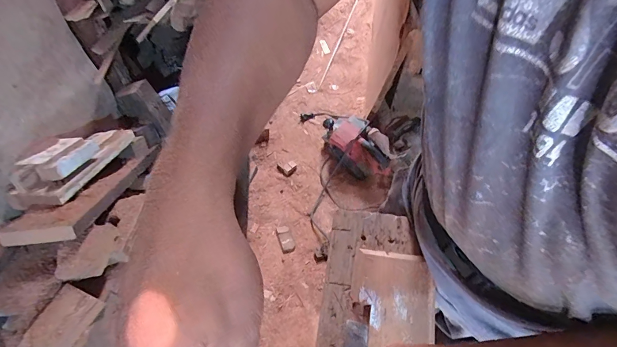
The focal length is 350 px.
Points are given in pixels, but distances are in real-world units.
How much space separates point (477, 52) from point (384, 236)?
34.3 cm

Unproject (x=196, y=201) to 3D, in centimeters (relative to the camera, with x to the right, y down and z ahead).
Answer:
(-6.0, 1.5, 18.8)

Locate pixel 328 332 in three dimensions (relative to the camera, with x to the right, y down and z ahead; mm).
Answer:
(26, 208, 460)

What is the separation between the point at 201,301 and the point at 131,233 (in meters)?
0.847

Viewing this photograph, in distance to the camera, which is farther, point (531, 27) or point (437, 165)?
point (437, 165)

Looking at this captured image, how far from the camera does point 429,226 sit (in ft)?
1.232

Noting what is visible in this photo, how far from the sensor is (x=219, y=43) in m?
0.251

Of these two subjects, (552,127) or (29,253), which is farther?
(29,253)

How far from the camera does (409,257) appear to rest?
452 millimetres

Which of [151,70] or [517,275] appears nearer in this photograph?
[517,275]

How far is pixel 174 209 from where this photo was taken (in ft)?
0.618

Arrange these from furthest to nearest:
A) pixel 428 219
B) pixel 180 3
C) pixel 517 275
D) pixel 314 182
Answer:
pixel 314 182, pixel 180 3, pixel 428 219, pixel 517 275

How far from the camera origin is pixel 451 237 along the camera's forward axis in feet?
1.059

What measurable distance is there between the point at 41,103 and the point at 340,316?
1003 millimetres

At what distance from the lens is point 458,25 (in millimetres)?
213

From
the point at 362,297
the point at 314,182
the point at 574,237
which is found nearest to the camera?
the point at 574,237

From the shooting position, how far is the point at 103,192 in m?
0.964

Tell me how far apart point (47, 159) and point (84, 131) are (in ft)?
0.801

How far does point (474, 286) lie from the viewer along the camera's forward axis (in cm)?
33.4

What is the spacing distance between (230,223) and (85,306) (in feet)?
2.622

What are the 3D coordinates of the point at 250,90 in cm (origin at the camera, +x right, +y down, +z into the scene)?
(-4.0, -5.7, 24.3)

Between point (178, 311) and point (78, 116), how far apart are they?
113.9cm

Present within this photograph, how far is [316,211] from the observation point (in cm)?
144.9
